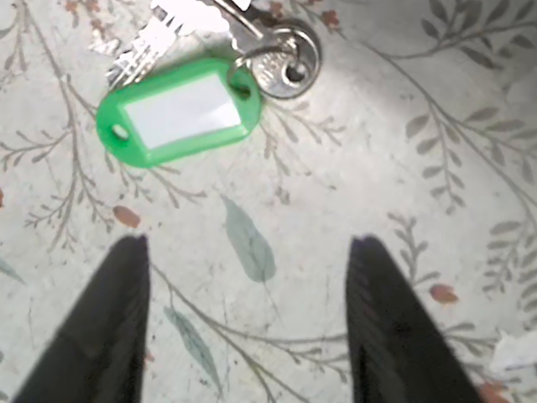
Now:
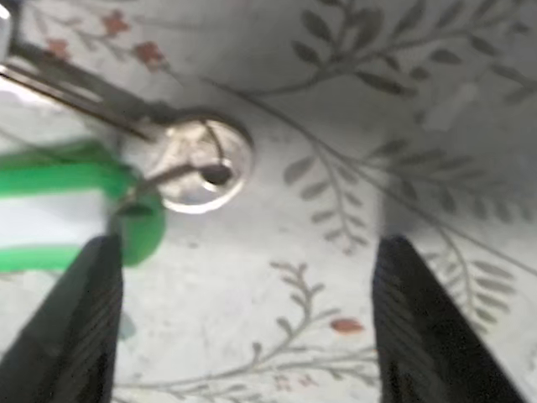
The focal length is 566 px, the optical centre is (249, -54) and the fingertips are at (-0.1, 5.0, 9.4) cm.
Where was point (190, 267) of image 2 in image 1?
[327, 209]
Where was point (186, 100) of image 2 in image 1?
[348, 56]
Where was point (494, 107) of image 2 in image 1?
out of view
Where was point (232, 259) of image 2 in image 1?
[360, 205]
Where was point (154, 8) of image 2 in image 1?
out of view
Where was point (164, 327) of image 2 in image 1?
[298, 271]
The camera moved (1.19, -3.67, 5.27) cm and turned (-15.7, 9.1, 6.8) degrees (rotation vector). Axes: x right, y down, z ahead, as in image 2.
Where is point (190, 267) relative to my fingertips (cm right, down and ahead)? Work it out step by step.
Match in image 1: (327, 209)
Lens distortion: small
With the camera's turn undone = (327, 209) rotated by (15.7, -9.1, -6.8) degrees = (253, 31)
Disparity in y = 31 - 267 = -236 px
Pixels from centre = 31 - (-54) = 85 px
Depth = (focal length · move down - pixels from centre · move ahead) / disparity = (566 · (-3.67) - 85 · 5.27) / (-236) = (-2077.22 - 447.95) / (-236) = -2525.17 / (-236) = 10.7 cm
Right of the camera ≈ -1.1 cm
Down from the camera ≈ 5.7 cm
Offset = (right, down, depth) - fingertips = (-1.1, 5.7, 10.7) - (-0.1, 5.0, 9.4) = (-1.0, 0.7, 1.3) cm
If I closed now, would that point be between the fingertips? maybe
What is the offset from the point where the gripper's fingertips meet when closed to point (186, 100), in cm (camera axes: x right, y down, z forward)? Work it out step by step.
Match in image 1: (348, 56)
Lens distortion: small
With the camera's turn undone = (348, 56) rotated by (15.7, -9.1, -6.8) degrees = (259, -108)
Disparity in y = -108 - 100 = -208 px
Pixels from centre = -108 - (-54) = -54 px
Depth = (focal length · move down - pixels from centre · move ahead) / disparity = (566 · (-3.67) - (-54) · 5.27) / (-208) = (-2077.22 - (-284.58)) / (-208) = -1792.64 / (-208) = 8.6 cm
Right of the camera ≈ -1.0 cm
Down from the camera ≈ 2.2 cm
Offset = (right, down, depth) - fingertips = (-1.0, 2.2, 8.6) - (-0.1, 5.0, 9.4) = (-0.9, -2.8, -0.8) cm
If I closed now, would that point be between the fingertips? no
